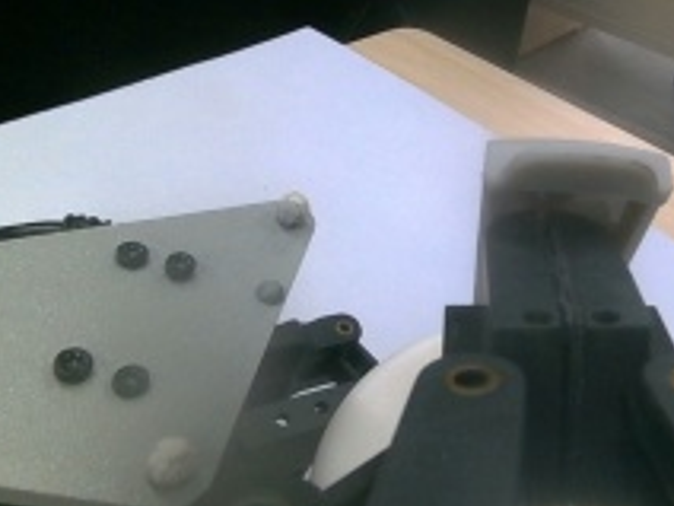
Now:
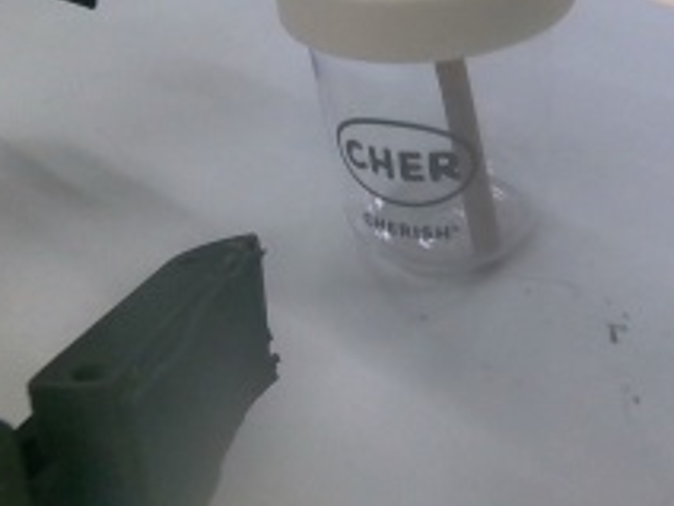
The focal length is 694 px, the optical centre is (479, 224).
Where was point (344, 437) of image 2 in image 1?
out of view
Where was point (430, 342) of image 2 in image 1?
out of view
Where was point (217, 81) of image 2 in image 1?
hidden
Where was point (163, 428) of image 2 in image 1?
on the gripper
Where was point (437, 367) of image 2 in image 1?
out of view
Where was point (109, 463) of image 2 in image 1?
on the gripper
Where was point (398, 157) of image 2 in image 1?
out of view
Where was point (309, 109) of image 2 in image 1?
hidden
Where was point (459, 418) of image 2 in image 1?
out of view
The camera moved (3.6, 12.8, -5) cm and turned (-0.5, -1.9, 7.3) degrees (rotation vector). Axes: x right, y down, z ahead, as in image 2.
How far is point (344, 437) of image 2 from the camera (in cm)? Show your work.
Same point in image 1: out of view, so can't triangulate
Depth ≈ 18.6 cm
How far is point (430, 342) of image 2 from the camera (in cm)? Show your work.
Same point in image 1: out of view, so can't triangulate
Depth ≈ 21.0 cm
